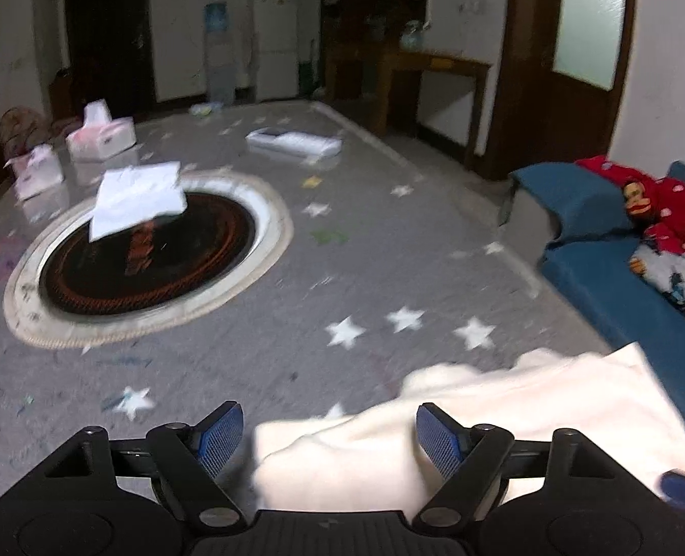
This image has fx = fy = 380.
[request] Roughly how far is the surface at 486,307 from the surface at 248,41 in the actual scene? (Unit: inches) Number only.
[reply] 180.3
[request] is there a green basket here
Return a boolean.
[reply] False
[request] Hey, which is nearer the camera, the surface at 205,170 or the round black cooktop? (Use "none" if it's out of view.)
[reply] round black cooktop
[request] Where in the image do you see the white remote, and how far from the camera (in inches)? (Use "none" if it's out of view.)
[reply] 294,142, 20.7 inches
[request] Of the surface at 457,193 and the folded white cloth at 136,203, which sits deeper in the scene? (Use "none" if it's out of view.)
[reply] surface at 457,193
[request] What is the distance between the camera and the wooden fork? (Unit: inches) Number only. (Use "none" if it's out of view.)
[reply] none
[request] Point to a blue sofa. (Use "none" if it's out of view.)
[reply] 634,290
